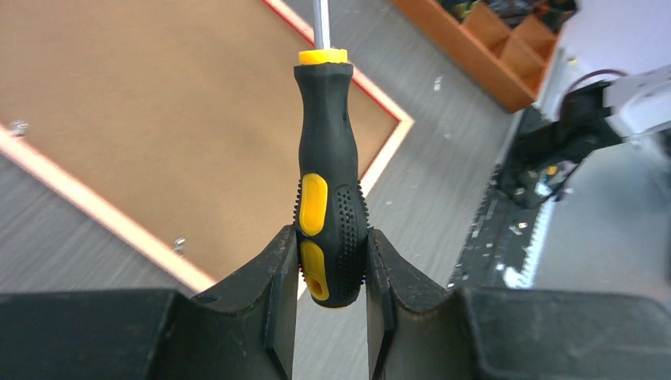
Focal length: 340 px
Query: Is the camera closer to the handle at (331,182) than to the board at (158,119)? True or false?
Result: True.
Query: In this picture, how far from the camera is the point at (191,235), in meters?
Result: 0.339 m.
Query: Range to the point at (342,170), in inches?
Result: 4.8 in.
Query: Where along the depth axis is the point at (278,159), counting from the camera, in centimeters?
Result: 39.5 cm.
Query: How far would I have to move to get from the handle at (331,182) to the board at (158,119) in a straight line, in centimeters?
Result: 30.5 cm.
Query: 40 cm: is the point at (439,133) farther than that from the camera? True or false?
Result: True.
